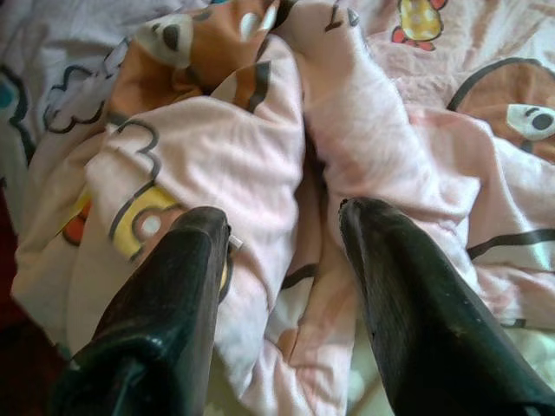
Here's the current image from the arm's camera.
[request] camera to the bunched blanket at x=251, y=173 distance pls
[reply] Depth: 21.3 cm.
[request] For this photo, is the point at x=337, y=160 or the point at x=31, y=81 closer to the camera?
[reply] That would be the point at x=337, y=160.
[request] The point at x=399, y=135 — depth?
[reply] The camera is 23.7 cm from the point at x=399, y=135.
